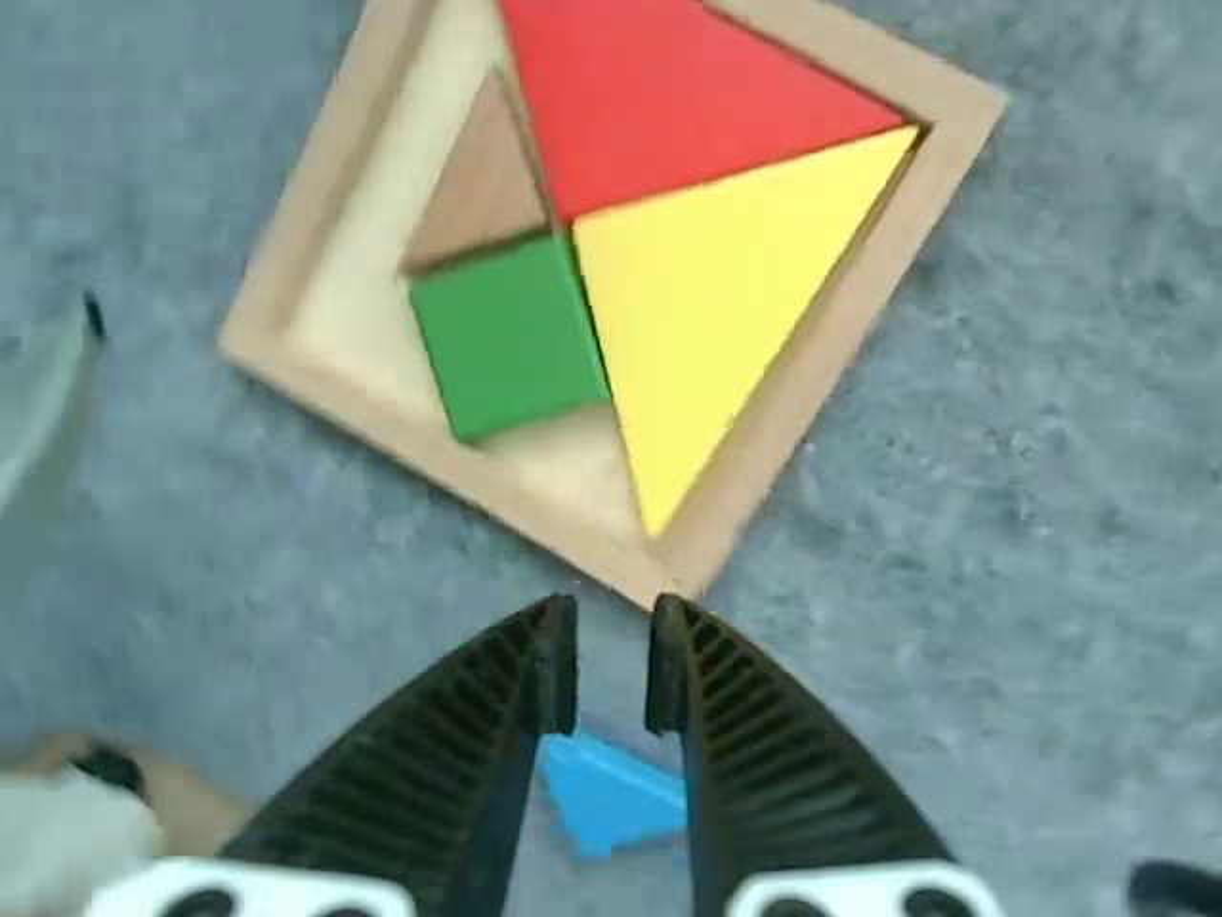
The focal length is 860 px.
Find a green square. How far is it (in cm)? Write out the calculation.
Location: (506, 335)
Edge pixels: (483, 248), (535, 421)
Size in pixels = √((535 - 483)² + (421 - 248)²) = 181 px
Physical size ≈ 3.7 cm
Depth = focal length · physical size / size in pixels = 860 · 3.7 / 181 = 17.6 cm
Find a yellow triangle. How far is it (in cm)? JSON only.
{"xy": [726, 308], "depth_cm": 16.7}
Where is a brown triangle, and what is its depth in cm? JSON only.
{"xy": [487, 191], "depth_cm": 17.3}
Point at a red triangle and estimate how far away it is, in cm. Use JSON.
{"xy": [688, 98], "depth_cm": 16.3}
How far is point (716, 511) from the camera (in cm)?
17.5
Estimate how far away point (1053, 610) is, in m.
0.172
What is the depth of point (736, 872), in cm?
7.8
